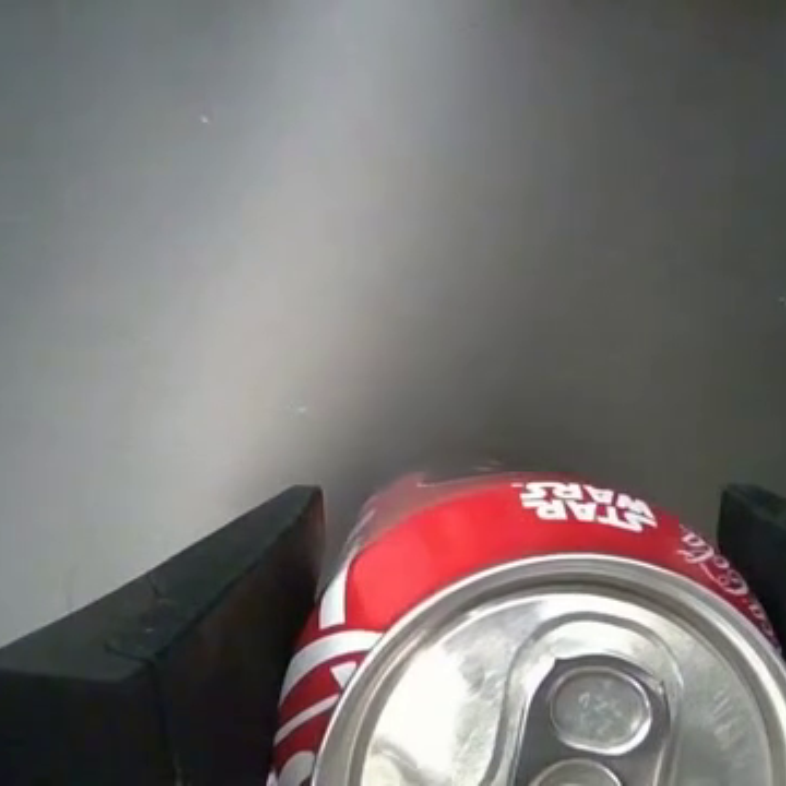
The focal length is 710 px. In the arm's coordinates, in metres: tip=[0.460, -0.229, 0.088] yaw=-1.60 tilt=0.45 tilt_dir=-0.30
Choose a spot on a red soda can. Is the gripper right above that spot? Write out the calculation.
Red soda can: at (542, 634)
Where the gripper would land: (523, 522)
Gap right in the picture ≈ -0.007 m, ignoring height (the point only appears right of the landing spot because of the viewpoint)
Gap up in the picture ≈ -0.008 m
Picture right, in the arm's axes = (cos(yaw), sin(yaw)) = (cos(-1.60), sin(-1.60)) = (-0.029, -1.000)
Picture up, in the arm's axes = (-sin(yaw), cos(yaw)) = (1.000, -0.029)
Move = gap right × picture right + gap up × picture up = -0.007 × (-0.029, -1.000) + (-0.008) × (1.000, -0.029) = (-0.008, 0.007) m
Goal = tip + move = (0.460, -0.229) + (-0.008, 0.007) = (0.452, -0.222) m
Distance to move = √((-0.008)² + 0.007²) = 0.011 m
Lined up (within 0.02 m)? 0.011 < 0.02, so yes
